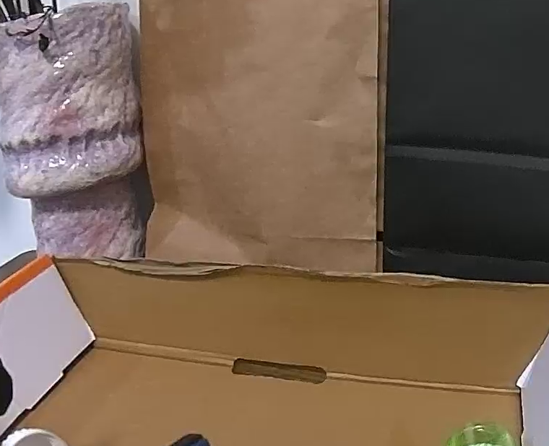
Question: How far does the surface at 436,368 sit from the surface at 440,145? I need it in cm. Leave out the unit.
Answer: 12.7

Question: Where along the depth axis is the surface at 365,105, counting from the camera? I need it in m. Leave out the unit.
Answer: 0.353

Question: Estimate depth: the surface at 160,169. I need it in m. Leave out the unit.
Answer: 0.448

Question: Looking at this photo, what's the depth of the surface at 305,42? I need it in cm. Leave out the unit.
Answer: 35.5

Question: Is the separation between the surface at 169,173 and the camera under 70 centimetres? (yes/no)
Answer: Yes

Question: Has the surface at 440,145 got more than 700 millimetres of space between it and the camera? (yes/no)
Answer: No

